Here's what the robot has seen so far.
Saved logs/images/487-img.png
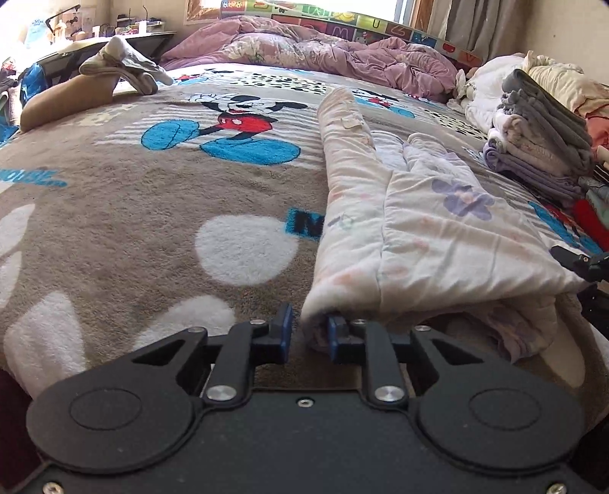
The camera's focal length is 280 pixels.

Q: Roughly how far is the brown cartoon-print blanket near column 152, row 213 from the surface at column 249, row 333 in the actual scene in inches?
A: Approximately 6.2 inches.
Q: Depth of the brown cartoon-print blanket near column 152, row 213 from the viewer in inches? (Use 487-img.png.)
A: Approximately 7.9 inches.
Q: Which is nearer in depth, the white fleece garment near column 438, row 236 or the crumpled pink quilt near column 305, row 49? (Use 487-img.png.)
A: The nearer one is the white fleece garment.
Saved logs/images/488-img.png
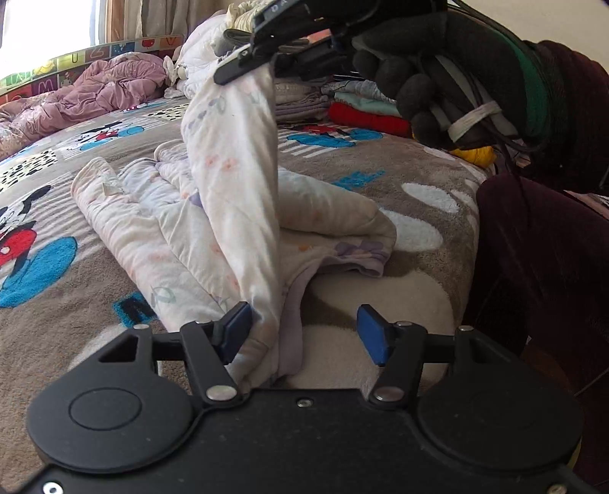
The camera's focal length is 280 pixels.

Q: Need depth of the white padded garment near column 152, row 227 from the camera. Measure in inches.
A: That's 8.8 inches.
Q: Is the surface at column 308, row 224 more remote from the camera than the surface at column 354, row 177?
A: No.
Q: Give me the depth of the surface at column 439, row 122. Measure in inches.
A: 5.9 inches from the camera.
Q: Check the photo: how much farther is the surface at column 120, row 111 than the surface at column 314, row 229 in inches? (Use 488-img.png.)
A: My estimate is 30.5 inches.
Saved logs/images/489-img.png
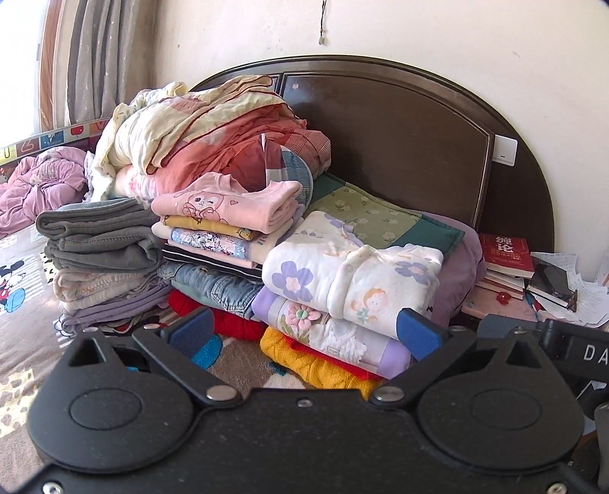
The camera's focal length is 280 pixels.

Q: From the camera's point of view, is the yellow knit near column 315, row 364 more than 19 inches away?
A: No.
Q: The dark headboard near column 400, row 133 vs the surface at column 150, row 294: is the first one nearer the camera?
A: No.
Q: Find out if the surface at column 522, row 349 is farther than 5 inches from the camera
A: No.
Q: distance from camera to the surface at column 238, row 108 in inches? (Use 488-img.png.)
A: Looks like 7.3 inches.
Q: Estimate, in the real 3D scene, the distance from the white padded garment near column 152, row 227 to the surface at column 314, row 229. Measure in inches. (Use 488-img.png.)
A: My estimate is 5.6 inches.
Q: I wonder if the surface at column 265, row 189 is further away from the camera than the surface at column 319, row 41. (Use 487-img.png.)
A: No.
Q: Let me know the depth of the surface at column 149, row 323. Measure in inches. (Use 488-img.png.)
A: Around 6.5 inches.
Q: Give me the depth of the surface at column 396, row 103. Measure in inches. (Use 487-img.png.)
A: Around 32.1 inches.
